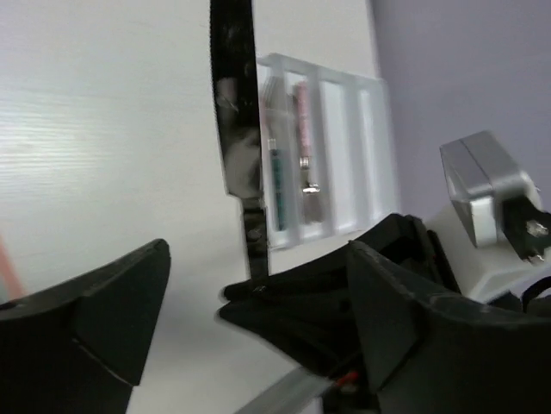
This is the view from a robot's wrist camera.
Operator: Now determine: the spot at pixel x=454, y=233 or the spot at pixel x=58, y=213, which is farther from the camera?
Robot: the spot at pixel x=58, y=213
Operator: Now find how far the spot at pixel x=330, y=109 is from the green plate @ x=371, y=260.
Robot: not in the image
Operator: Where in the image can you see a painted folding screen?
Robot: no painted folding screen visible
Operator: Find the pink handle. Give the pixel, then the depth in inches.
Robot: x=303, y=119, 20.2 inches
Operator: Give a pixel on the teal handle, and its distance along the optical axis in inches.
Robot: x=277, y=172, 18.9 inches
